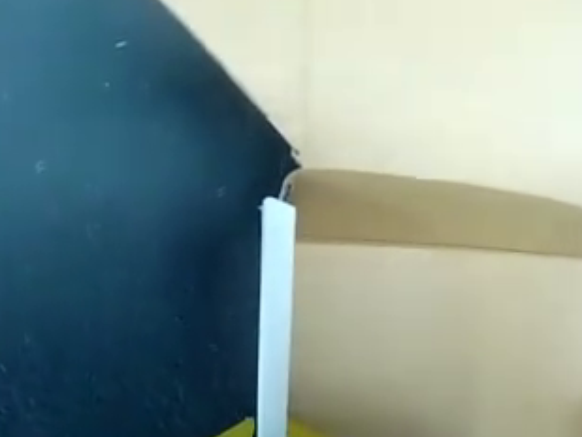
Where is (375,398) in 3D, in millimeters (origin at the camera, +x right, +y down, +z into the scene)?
(27, 54, 110)

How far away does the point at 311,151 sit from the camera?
12.5cm

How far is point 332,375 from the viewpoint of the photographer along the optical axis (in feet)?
0.361

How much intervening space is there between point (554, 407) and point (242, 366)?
0.402ft

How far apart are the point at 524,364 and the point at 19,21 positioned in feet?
0.805

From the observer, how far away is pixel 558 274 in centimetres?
12.8

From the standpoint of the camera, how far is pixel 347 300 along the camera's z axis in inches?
4.54

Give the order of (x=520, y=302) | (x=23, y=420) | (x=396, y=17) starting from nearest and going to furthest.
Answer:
(x=23, y=420) → (x=520, y=302) → (x=396, y=17)

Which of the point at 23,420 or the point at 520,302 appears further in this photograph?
the point at 520,302

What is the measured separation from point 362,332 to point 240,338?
0.036 m

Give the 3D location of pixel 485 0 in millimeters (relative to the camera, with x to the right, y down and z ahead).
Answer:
(94, -110, 156)

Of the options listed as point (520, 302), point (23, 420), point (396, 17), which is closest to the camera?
point (23, 420)

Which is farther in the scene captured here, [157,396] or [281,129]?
[281,129]

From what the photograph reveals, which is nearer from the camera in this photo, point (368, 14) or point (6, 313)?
point (6, 313)

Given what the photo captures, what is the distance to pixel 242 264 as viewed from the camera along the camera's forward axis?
4.49 inches

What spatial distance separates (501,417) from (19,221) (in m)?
0.180

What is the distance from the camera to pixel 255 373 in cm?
10.7

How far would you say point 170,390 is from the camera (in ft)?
0.337

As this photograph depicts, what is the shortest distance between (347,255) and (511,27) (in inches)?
5.67

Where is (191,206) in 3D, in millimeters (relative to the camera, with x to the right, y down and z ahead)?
(-30, -4, 116)

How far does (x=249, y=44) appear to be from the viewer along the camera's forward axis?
132 millimetres

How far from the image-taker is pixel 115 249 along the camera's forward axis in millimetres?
111

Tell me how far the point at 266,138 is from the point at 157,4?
75 millimetres
